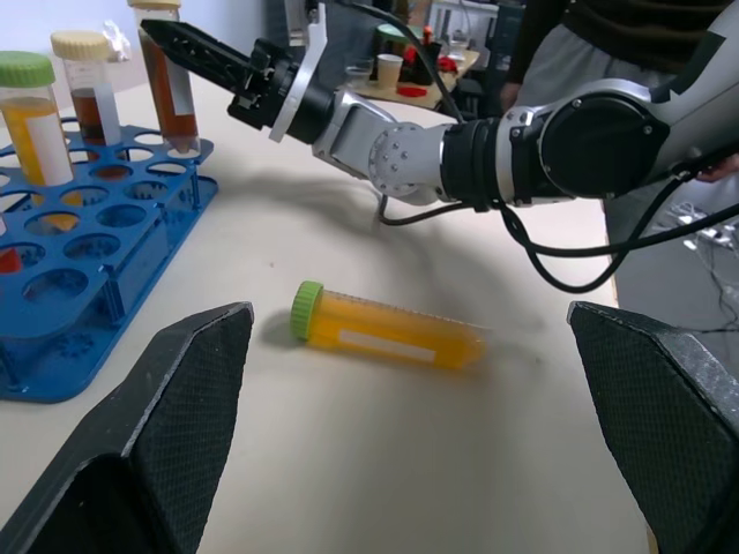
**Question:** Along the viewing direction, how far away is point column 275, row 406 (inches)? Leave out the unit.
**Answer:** 9.1

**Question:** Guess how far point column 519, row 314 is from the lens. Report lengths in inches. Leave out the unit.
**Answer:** 12.3

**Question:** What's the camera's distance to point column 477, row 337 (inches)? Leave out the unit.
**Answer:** 10.3

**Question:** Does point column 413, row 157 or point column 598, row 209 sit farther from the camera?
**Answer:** point column 598, row 209

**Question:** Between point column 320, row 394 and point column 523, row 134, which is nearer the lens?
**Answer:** point column 320, row 394

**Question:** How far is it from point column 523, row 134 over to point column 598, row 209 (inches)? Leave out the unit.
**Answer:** 9.1

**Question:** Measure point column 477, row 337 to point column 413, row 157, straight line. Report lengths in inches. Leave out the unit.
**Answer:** 5.5

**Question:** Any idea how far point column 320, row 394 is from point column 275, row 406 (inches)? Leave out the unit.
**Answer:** 1.0

